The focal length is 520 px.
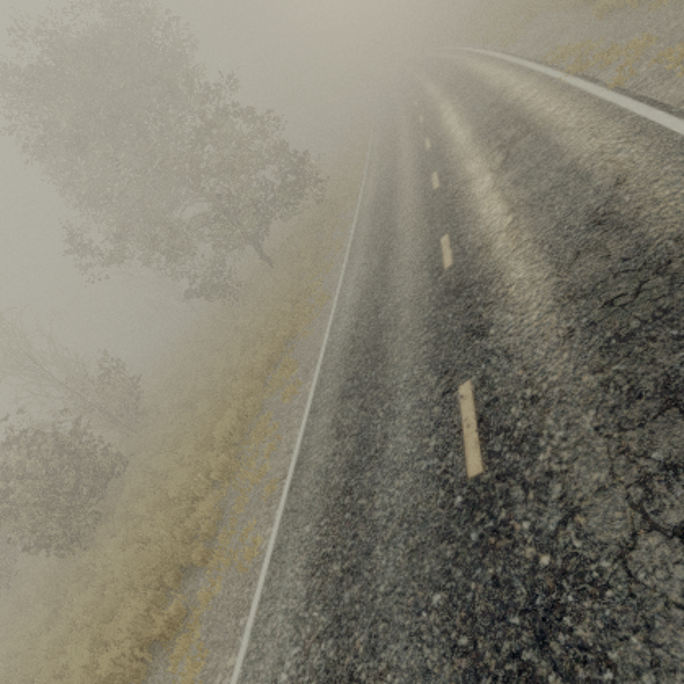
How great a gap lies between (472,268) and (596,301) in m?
3.02

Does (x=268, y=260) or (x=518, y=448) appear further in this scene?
(x=268, y=260)

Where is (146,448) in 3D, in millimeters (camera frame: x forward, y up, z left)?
(19919, -4130, 7634)

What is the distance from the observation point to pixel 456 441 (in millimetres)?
5767

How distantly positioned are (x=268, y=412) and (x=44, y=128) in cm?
1555

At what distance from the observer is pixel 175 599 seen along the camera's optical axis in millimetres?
8298

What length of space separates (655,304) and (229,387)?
1290 cm

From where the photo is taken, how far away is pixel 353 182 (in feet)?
90.4

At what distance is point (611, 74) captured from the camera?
10.6 meters

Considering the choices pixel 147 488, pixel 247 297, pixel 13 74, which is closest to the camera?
pixel 147 488

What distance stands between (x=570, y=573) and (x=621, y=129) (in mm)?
7156

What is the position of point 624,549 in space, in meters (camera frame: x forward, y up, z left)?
(3.61, -1.42, -1.92)

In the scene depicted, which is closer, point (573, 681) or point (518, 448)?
point (573, 681)

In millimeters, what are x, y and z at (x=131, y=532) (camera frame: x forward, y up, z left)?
(12810, -4793, 5296)

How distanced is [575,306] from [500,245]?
2738mm

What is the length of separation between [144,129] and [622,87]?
1780cm

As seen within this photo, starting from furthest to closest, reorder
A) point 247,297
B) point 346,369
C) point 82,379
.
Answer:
point 247,297 > point 82,379 > point 346,369

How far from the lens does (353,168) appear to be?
102 feet

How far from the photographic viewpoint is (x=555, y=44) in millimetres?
15647

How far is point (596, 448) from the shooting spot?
4360mm

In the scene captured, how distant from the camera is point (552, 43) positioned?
1607 cm

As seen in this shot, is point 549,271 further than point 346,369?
No

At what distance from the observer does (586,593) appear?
3.59 m
